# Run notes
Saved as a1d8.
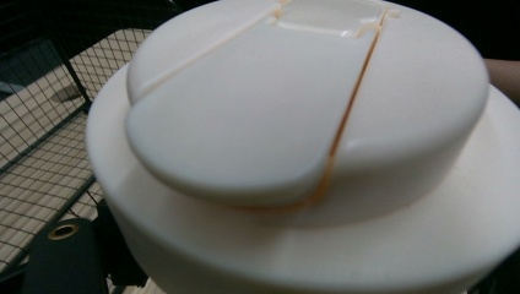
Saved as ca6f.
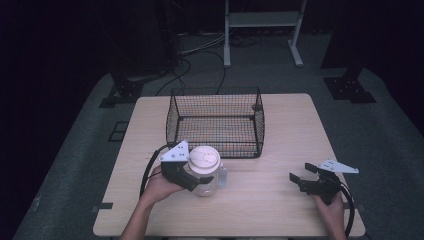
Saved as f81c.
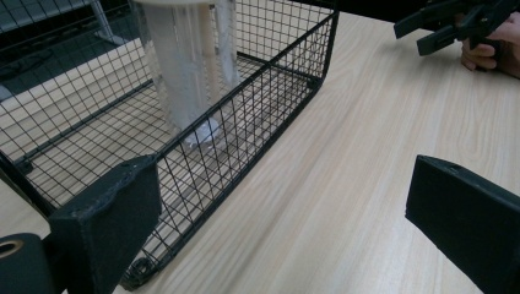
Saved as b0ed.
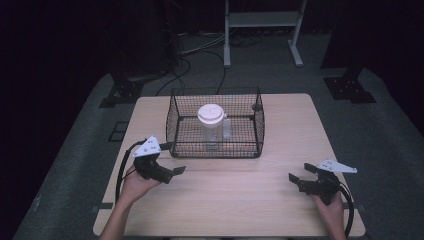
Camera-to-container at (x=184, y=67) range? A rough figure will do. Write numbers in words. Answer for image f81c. twenty centimetres
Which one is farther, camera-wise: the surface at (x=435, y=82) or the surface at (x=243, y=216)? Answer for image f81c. the surface at (x=435, y=82)
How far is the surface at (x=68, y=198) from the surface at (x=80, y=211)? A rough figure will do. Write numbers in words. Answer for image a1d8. two centimetres
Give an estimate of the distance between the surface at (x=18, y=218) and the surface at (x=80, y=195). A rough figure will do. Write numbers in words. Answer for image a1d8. five centimetres
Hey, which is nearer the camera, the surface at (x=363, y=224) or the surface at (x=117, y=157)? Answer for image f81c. the surface at (x=363, y=224)
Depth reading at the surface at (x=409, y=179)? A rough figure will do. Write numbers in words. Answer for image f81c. twenty-six centimetres
